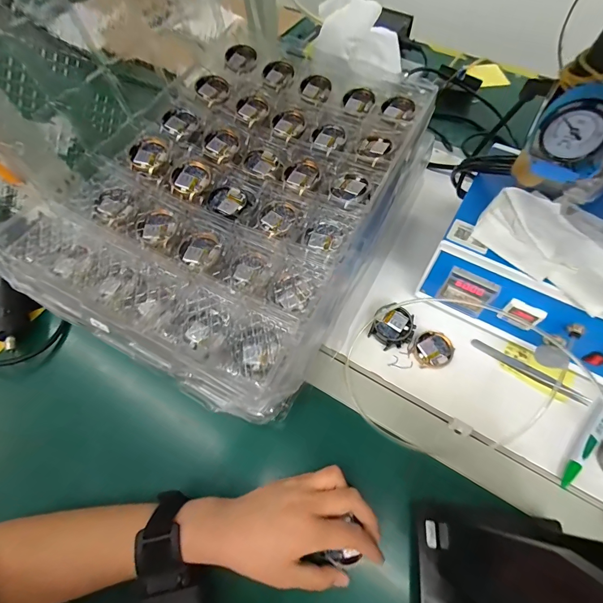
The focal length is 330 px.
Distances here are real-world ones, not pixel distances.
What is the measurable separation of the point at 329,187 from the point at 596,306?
271 millimetres

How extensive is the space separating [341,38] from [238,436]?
0.68m

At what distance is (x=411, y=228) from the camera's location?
0.48m

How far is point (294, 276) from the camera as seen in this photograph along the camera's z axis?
321 millimetres

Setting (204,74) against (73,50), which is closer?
(73,50)

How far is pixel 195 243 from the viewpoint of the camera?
35.1cm

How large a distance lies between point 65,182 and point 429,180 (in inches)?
20.29

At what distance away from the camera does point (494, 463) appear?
333 mm

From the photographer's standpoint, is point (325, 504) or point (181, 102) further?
point (181, 102)

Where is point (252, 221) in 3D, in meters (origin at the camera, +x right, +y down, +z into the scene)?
(-0.052, -0.086, 0.360)

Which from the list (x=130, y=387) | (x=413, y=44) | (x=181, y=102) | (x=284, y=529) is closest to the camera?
(x=284, y=529)

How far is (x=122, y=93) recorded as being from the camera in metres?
0.38

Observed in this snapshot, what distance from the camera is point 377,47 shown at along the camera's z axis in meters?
0.59

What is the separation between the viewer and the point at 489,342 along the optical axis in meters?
0.39

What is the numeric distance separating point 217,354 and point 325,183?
0.709ft

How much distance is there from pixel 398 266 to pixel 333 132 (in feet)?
0.62

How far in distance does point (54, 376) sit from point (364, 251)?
1.381 ft

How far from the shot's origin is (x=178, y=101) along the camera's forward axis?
425mm

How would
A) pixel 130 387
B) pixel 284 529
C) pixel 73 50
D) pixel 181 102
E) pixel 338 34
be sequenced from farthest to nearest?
pixel 338 34 → pixel 130 387 → pixel 181 102 → pixel 73 50 → pixel 284 529

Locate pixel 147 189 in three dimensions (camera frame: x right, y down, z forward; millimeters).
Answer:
(-172, -125, 375)

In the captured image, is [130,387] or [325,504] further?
[130,387]

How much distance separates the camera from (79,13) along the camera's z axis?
324 mm

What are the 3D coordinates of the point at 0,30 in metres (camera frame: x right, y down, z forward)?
(-0.242, -0.218, 0.275)
